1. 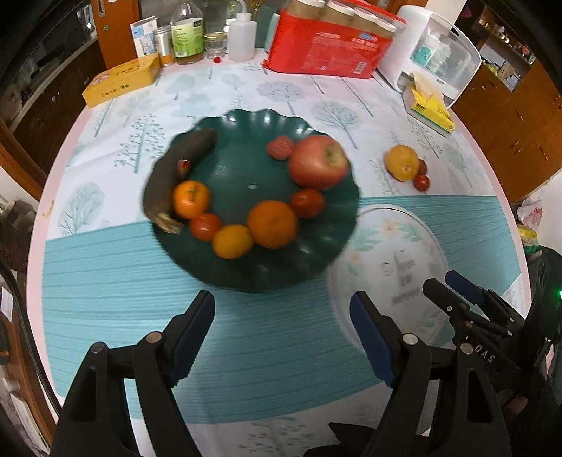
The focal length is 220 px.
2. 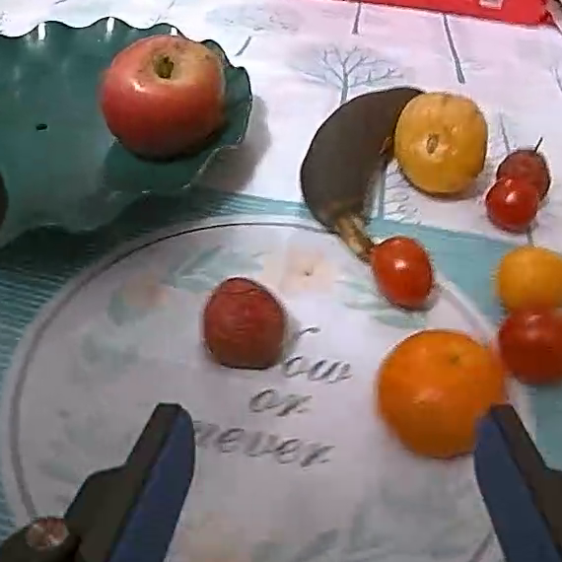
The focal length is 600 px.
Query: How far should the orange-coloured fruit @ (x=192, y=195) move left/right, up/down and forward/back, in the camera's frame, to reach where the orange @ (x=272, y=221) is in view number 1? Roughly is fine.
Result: right 78 millimetres; down 26 millimetres; back 2 millimetres
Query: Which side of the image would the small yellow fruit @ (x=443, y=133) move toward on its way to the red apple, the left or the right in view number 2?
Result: left
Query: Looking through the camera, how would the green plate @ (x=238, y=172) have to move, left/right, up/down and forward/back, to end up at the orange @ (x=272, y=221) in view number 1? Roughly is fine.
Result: right 42 millimetres; down 64 millimetres; back 55 millimetres
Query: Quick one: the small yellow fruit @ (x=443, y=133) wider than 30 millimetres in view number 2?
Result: yes
